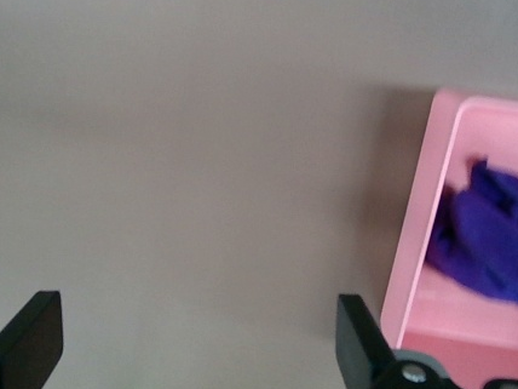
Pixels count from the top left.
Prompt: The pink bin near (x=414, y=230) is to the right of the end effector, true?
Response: Yes.

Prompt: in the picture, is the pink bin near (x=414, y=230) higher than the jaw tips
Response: Yes.

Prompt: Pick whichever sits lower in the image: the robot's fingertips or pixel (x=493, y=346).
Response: Pixel (x=493, y=346).

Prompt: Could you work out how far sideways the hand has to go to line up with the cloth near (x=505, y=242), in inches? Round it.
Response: 11in to the right.

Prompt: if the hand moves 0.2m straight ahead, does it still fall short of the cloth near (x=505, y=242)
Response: Yes.

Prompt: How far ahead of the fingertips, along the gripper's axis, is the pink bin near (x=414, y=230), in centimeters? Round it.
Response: Approx. 32cm.

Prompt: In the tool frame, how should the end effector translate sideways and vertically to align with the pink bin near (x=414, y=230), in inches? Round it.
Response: 8in to the right and 3in down.

